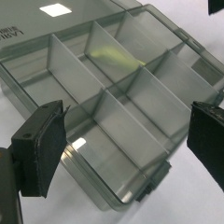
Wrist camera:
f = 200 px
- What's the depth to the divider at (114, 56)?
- around 193 mm
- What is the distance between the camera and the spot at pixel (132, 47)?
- around 230 mm
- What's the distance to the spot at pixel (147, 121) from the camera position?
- around 199 mm
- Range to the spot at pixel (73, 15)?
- around 249 mm
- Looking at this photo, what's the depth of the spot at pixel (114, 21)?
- around 215 mm
